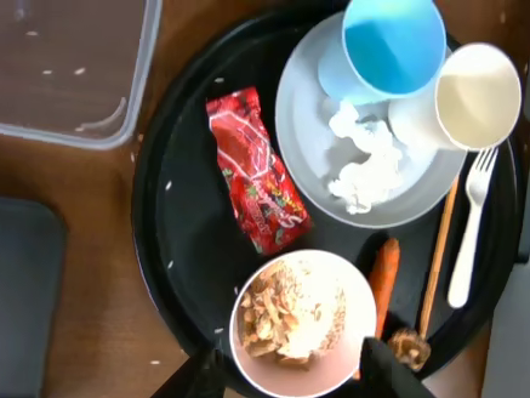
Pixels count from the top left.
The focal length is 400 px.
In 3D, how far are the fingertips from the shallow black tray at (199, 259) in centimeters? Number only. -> 24.4
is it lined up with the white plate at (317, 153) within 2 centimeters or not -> no
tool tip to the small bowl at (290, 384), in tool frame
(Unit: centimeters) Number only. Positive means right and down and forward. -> -0.4, 18.5, 15.4
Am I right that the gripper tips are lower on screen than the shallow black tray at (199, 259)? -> yes
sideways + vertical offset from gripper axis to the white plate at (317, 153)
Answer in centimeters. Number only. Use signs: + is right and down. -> 1.9, 2.7
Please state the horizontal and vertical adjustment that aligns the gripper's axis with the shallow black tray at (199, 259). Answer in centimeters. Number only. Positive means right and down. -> -7.9, 10.1
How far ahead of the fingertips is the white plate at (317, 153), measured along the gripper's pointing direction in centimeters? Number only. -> 26.3
